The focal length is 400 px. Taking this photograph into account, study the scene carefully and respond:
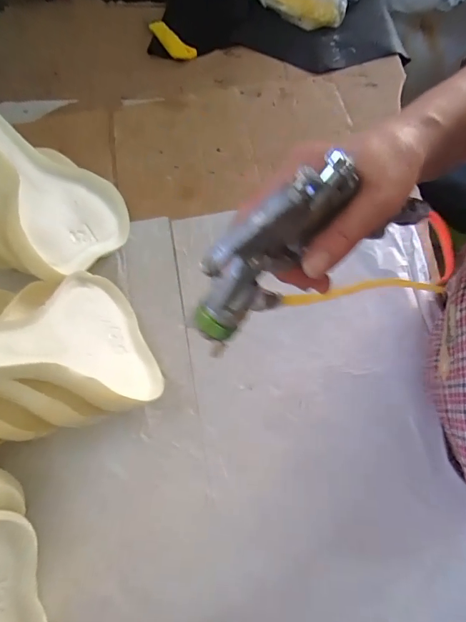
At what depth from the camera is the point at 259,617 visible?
18.05 inches

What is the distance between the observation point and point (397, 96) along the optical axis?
75.4 centimetres

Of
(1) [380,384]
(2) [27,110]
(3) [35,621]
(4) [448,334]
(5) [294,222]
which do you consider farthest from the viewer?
(2) [27,110]

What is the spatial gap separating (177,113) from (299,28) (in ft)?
1.117

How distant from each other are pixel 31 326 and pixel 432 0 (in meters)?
1.636

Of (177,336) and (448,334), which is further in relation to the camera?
(177,336)

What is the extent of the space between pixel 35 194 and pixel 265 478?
18.52 inches

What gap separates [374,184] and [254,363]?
0.363 m

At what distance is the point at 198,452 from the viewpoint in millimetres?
516

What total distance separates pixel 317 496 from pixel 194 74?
769 millimetres

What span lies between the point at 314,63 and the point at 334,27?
132mm

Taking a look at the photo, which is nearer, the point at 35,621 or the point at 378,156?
the point at 378,156

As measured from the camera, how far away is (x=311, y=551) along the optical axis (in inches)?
18.96

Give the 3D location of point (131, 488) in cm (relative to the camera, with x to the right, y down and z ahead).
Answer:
(-12.4, 21.7, 50.0)

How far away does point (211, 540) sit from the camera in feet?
1.588

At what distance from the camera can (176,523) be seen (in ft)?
1.603

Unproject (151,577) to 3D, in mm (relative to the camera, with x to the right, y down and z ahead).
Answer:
(-94, 307, 473)

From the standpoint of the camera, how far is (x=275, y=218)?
20.3 centimetres

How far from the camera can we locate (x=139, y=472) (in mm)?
506

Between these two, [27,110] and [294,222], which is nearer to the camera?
[294,222]

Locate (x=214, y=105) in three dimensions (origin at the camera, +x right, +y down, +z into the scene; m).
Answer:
(-0.034, -0.383, 0.733)

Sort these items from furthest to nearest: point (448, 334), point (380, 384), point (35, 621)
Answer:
point (380, 384) > point (35, 621) > point (448, 334)

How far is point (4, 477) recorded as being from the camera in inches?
17.32
